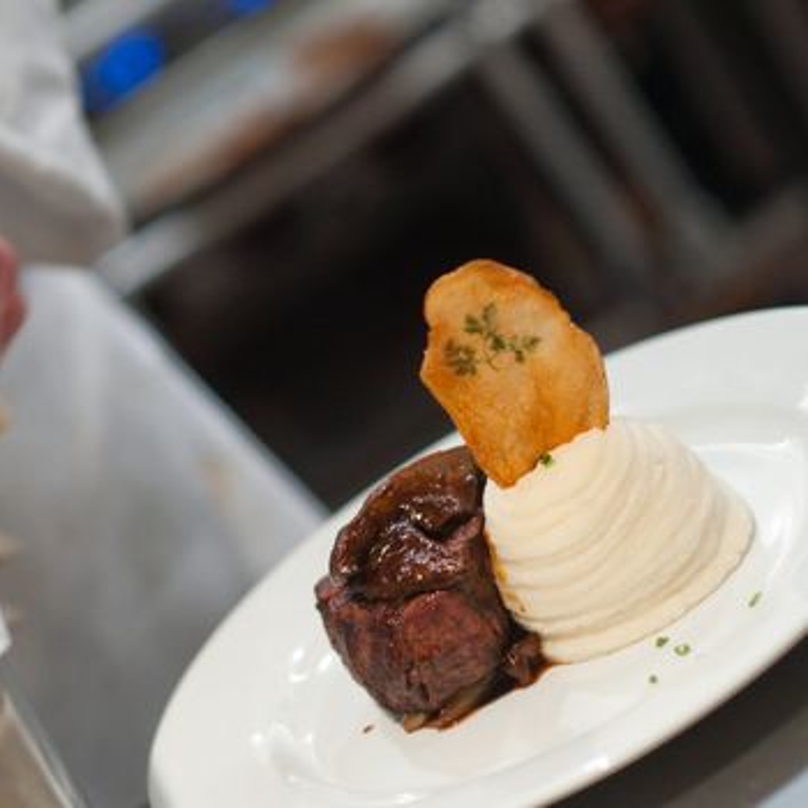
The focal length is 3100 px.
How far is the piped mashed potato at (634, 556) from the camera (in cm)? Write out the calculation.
Edge pixels: (504, 602), (731, 488)
True size: about 6.9 cm
Size in pixels = sqrt((731 - 504)^2 + (602 - 488)^2) = 254 px
Distance = focal length * true size / size in pixels = 3100 * 6.9 / 254 = 84.2 cm
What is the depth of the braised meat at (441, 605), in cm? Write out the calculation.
Edge pixels: (383, 481), (463, 718)
True size: about 6.9 cm
Size in pixels = sqrt((463 - 383)^2 + (718 - 481)^2) = 250 px
Distance = focal length * true size / size in pixels = 3100 * 6.9 / 250 = 85.6 cm
